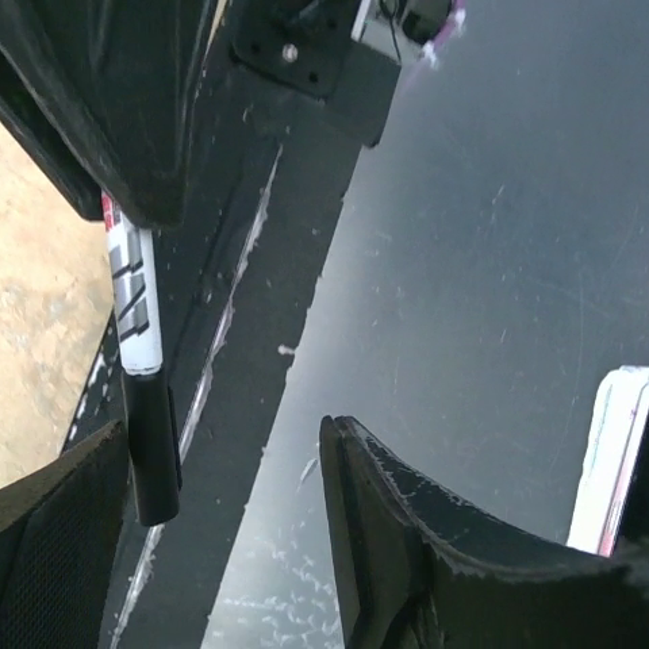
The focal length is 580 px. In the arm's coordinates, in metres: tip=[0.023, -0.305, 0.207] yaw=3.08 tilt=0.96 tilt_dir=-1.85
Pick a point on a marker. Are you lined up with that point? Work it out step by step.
Marker: pixel (154, 463)
Where the gripper would land if lowered straight down: (145, 400)
Error right in the picture ≈ -0.019 m
Error up in the picture ≈ -0.009 m
Picture right, in the arm's axes = (cos(yaw), sin(yaw)) = (cos(3.08), sin(3.08)) = (-0.998, 0.062)
Picture up, in the arm's axes = (-sin(yaw), cos(yaw)) = (-0.062, -0.998)
Move = error right × picture right + error up × picture up = -0.019 × (-0.998, 0.062) + (-0.009) × (-0.062, -0.998) = (0.020, 0.008) m
Target = tip + move = (0.023, -0.305) + (0.020, 0.008) = (0.043, -0.297) m
Length of the move = √(0.020² + 0.008²) = 0.022 m
Lined up (within 0.02 m)? 0.022 ≥ 0.02, so no
